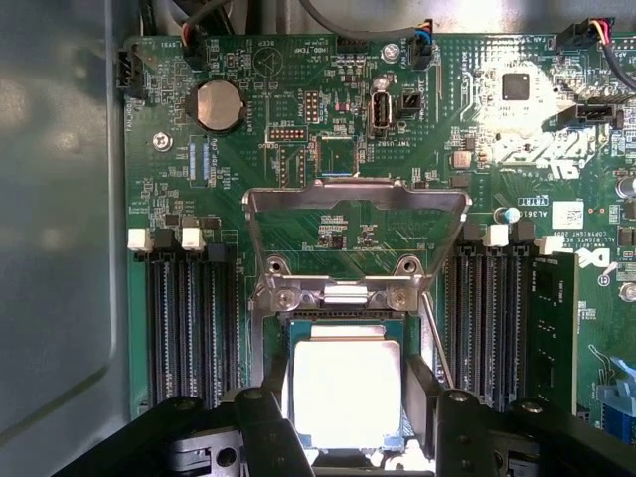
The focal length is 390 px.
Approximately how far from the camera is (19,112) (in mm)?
110

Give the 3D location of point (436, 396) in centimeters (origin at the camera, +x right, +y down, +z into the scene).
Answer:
(3.3, 4.2, 10.7)

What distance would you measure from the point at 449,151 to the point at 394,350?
0.279 ft

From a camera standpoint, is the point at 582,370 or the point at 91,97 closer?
the point at 91,97

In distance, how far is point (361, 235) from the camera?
164 mm

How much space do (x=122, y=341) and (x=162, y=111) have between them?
9.8 cm

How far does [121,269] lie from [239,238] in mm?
51

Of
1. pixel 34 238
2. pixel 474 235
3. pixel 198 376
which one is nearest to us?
pixel 34 238

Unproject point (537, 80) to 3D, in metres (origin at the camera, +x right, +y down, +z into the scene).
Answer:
(0.092, -0.068, 0.161)

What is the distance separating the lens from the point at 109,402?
6.18 inches

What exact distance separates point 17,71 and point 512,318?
19.1 cm

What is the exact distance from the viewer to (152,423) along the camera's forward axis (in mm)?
88

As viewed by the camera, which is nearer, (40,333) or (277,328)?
(40,333)

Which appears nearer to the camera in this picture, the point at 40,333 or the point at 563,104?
the point at 40,333

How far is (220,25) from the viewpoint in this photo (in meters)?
0.163

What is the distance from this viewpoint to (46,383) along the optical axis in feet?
0.397

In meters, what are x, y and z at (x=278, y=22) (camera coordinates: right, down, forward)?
(-0.017, -0.100, 0.175)

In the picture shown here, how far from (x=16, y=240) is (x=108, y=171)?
0.056 m

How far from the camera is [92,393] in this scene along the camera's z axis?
146mm

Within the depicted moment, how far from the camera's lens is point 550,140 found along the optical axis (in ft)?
0.532

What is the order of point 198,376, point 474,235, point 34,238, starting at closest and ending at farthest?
point 34,238 < point 474,235 < point 198,376

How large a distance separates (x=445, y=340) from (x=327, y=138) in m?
0.098

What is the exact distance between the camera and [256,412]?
92 mm
